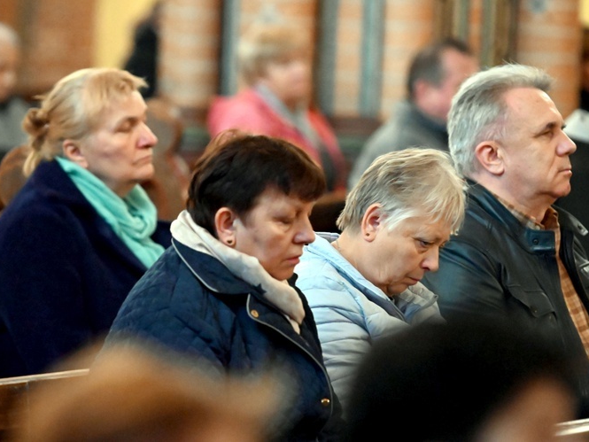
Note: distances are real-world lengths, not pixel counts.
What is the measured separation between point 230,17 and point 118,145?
17.6 ft

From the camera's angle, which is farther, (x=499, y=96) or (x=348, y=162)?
(x=348, y=162)

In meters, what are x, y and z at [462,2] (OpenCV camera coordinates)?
(0.87, -1.13, 12.32)

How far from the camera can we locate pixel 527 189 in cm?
617

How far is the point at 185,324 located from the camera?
449cm

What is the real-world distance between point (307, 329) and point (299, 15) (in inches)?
287

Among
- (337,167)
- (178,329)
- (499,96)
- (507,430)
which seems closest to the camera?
(507,430)

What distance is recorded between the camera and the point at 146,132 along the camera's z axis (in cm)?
703

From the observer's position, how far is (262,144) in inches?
187

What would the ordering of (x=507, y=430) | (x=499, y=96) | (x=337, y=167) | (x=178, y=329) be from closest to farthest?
(x=507, y=430) < (x=178, y=329) < (x=499, y=96) < (x=337, y=167)

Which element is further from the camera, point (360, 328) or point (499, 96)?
point (499, 96)

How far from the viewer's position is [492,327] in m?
2.46

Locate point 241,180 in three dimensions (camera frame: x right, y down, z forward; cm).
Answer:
(-11, -8, 471)

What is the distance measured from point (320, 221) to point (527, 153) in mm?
1144

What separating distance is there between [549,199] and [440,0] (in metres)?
6.12

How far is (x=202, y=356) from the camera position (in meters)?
4.40

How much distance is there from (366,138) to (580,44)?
4.16 ft

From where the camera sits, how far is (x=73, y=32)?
1961cm

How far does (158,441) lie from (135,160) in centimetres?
504

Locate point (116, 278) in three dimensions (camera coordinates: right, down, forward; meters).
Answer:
(-0.49, 0.16, 6.57)

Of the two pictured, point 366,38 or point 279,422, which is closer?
point 279,422

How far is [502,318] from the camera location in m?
2.55

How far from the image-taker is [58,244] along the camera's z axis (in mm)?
6394
